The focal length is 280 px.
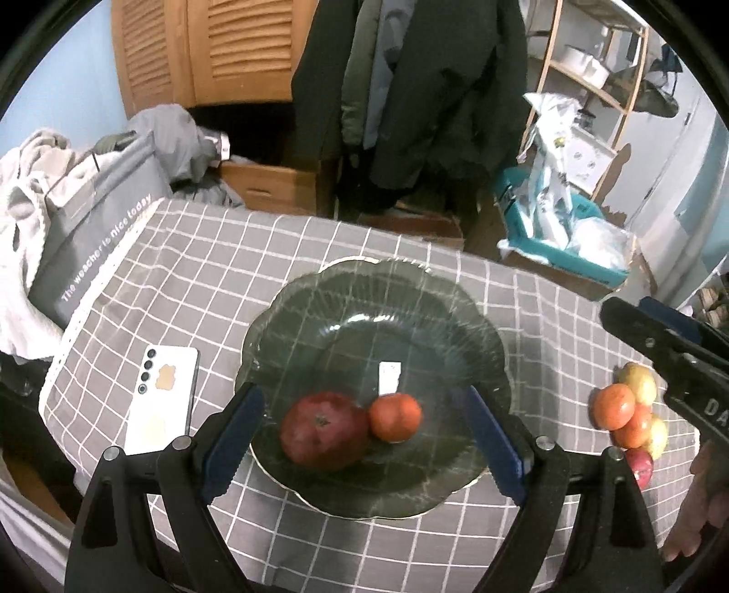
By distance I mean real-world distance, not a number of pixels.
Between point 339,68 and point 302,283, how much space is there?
42.2cm

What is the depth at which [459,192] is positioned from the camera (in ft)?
2.622

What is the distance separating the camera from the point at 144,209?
33.8 cm

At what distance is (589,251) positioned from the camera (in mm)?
462

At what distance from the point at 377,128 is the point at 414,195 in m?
0.413

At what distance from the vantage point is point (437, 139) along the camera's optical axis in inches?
20.08

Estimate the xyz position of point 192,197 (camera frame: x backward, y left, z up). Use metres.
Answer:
(-0.610, 0.457, 0.297)

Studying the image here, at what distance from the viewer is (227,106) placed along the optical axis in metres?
0.636

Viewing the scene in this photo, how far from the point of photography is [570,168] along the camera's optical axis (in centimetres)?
53.9

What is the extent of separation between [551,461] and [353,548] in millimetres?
209

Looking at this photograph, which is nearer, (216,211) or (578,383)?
(578,383)

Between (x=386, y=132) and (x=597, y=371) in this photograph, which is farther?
(x=386, y=132)

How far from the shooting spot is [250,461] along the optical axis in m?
0.210

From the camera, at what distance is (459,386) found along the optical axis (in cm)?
26.3

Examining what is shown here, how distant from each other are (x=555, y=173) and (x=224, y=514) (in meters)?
0.704

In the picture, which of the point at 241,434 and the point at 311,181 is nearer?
the point at 241,434

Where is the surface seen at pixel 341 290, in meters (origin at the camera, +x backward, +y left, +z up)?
(-0.295, 0.023, 0.018)

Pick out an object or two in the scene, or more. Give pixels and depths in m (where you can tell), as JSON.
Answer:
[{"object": "grey bag", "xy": [91, 242]}, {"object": "dark green scalloped glass plate", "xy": [378, 310]}, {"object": "white phone", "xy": [164, 402], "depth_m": 0.219}, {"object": "smaller orange fruit", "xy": [394, 418], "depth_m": 0.212}, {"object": "dark red apple", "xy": [324, 431], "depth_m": 0.187}]
